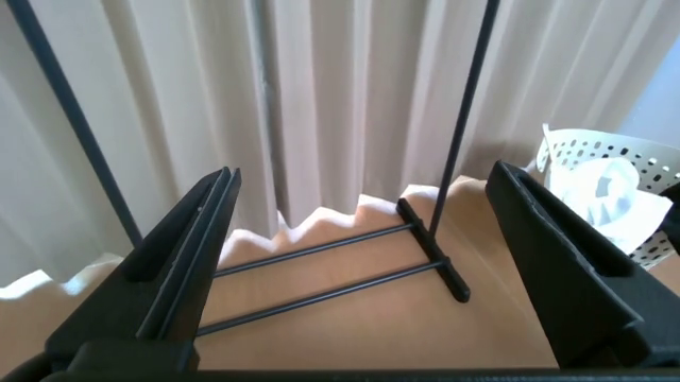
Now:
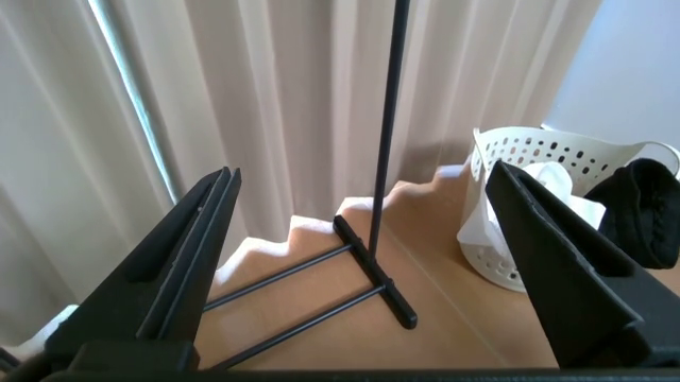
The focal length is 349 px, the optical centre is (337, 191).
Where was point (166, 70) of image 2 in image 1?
[289, 46]
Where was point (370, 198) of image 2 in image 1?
[432, 187]
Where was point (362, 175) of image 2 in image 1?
[428, 165]
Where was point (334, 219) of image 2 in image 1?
[398, 201]
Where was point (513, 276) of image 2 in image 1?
hidden
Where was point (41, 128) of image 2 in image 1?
[191, 84]
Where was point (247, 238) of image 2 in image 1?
[319, 208]
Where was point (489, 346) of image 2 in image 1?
[537, 329]
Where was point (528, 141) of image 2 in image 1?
[597, 145]
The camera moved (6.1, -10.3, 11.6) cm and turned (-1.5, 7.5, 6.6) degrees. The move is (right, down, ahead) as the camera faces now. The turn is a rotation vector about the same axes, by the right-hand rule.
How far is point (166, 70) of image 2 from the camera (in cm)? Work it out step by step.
Match in image 1: (289, 46)
Lens distortion: small
Corrected for the turn = (289, 46) rotated by (1.5, -7.5, -6.6) degrees = (223, 40)
Parallax in x = 223 - 166 = 57 px
Pixels from centre = 223 - 337 = -114 px
Depth = (focal length * move right - pixels from centre * move ahead) / parallax = (349 * 6.1 - (-114) * 11.6) / 57 = (2128.9 - (-1322.4)) / 57 = 3451.3 / 57 = 60.5 cm
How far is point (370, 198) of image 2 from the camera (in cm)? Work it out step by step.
Match in image 1: (432, 187)
Lens distortion: small
Corrected for the turn = (432, 187) rotated by (1.5, -7.5, -6.6) degrees = (383, 170)
Parallax in y = 170 - 198 = -28 px
Pixels from centre = 170 - 191 = -21 px
Depth = (focal length * move down - pixels from centre * move ahead) / parallax = (349 * (-10.3) - (-21) * 11.6) / (-28) = (-3594.7 - (-243.6)) / (-28) = -3351.1 / (-28) = 119.7 cm
